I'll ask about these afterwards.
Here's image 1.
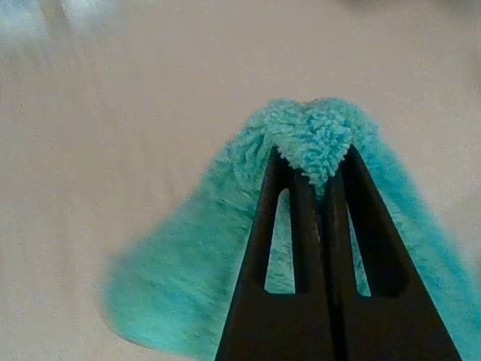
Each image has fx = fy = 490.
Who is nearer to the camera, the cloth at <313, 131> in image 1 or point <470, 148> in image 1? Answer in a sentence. The cloth at <313, 131> in image 1 is in front.
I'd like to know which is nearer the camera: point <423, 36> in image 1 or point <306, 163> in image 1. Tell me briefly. Point <306, 163> in image 1, by the look of it.
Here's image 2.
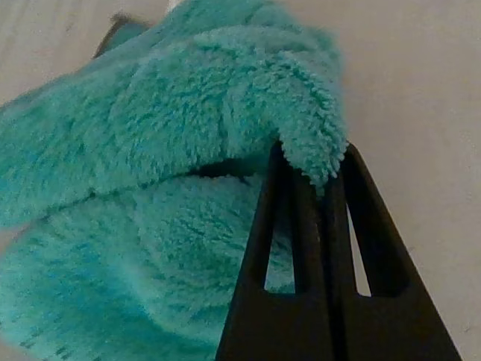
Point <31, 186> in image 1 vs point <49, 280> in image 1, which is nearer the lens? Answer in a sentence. I'd say point <49, 280> in image 1.
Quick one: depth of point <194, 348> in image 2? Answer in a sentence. I'd estimate 15.2 centimeters.
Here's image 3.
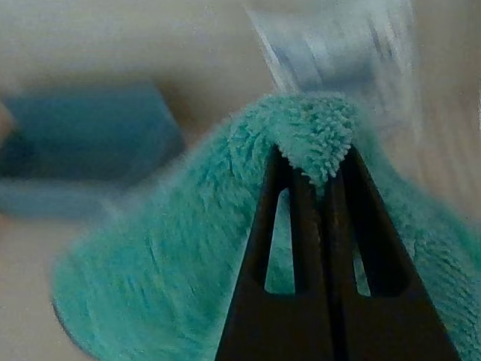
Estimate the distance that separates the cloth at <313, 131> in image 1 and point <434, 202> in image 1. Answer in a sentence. My estimate is 34.4 centimeters.
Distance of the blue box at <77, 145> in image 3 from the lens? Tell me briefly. About 28.6 centimeters.
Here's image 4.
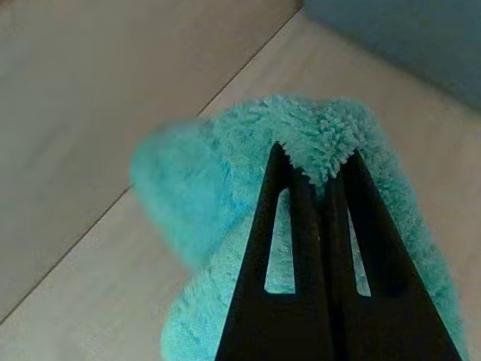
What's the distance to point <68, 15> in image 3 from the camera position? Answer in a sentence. Its depth is about 24.1 centimeters.
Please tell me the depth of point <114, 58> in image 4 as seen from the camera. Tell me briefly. Roughly 20.4 centimeters.
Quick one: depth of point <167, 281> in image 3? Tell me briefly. 15.1 centimeters from the camera.
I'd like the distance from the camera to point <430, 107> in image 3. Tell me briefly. Approximately 22.5 centimeters.
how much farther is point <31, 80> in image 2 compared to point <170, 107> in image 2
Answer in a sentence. It's 8.8 centimeters farther away.
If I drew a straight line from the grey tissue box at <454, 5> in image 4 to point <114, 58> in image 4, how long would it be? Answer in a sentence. I get 17.1 centimeters.
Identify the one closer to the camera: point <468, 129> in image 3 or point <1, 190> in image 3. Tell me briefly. Point <468, 129> in image 3.
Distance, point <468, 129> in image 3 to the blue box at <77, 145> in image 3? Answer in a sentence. My estimate is 21.0 centimeters.
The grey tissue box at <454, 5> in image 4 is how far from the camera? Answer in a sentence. I'd estimate 24.1 centimeters.
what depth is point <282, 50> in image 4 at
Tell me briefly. 31.3 centimeters, roughly.
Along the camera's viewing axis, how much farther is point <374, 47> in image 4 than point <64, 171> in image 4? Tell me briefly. Just about 8.1 centimeters.
